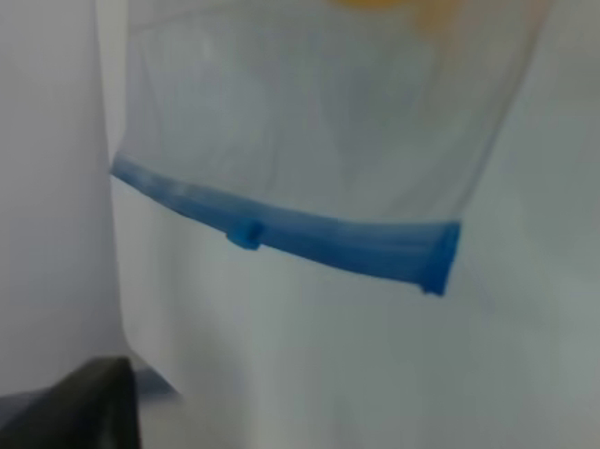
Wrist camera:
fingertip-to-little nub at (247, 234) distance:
81 millimetres.
